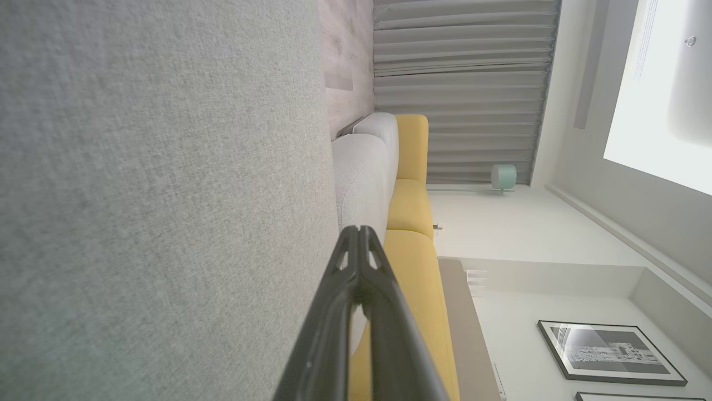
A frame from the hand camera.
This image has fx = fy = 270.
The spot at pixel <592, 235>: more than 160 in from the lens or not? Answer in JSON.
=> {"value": false}
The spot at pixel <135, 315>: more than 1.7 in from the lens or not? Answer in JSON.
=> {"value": true}
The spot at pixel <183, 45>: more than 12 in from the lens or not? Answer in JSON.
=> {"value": false}
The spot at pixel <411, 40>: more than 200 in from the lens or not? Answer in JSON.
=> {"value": false}
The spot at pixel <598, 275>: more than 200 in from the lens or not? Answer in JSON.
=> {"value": false}
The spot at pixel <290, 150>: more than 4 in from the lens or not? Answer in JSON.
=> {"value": true}
